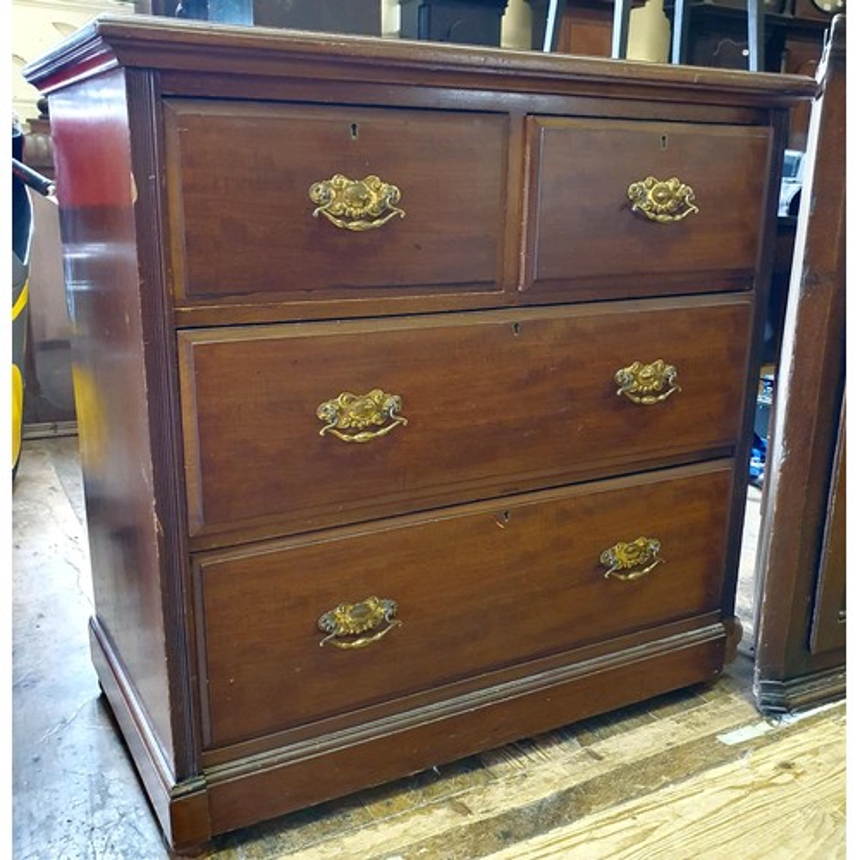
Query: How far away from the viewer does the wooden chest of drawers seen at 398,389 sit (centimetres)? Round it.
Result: That's 187 cm.
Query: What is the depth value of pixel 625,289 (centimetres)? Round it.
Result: That's 203 cm.
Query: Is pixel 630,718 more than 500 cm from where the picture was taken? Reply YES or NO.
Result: NO
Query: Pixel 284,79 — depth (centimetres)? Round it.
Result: Maybe 171 cm.
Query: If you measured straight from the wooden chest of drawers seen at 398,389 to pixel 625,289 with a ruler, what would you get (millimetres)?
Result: ~396 mm
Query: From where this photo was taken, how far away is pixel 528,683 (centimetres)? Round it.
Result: About 212 cm from the camera.
